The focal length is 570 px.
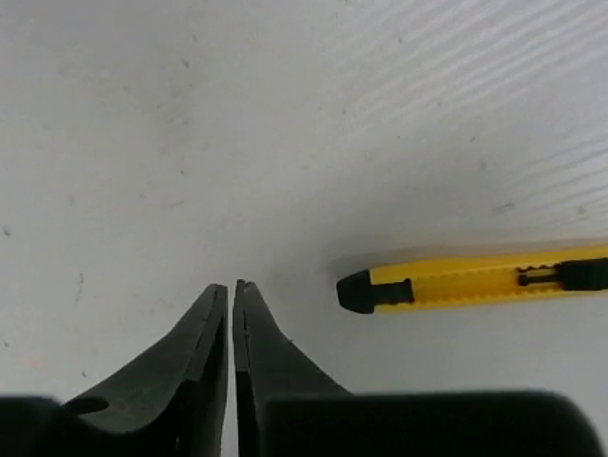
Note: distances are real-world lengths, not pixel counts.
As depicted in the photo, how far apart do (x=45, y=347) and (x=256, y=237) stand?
103 millimetres

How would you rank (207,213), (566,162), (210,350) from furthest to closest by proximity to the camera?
1. (207,213)
2. (566,162)
3. (210,350)

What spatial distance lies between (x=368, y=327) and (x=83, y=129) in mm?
114

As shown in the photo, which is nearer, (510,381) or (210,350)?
(210,350)

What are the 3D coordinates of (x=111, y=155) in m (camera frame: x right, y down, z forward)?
(-0.063, -0.024, 0.183)

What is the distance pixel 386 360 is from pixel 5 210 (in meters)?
0.14

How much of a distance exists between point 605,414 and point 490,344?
1.65 inches

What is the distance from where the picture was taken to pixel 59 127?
0.601ft

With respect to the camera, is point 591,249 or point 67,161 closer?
point 591,249

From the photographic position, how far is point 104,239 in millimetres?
195

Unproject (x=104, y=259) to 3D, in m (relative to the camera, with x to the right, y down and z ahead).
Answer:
(-0.071, 0.011, 0.198)

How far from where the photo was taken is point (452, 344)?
18.7 cm

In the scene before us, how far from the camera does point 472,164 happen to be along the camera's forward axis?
0.17 meters

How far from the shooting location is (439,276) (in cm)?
17.4

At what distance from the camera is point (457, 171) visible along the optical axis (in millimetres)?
167

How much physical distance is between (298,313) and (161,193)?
0.199 feet

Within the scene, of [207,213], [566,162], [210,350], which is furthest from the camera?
[207,213]

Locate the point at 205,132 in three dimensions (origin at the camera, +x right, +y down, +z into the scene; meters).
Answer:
(-0.031, -0.030, 0.175)

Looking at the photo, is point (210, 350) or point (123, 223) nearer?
point (210, 350)

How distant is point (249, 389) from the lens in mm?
80

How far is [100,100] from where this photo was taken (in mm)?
177

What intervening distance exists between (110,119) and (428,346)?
0.13 m

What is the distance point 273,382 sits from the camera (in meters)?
0.08
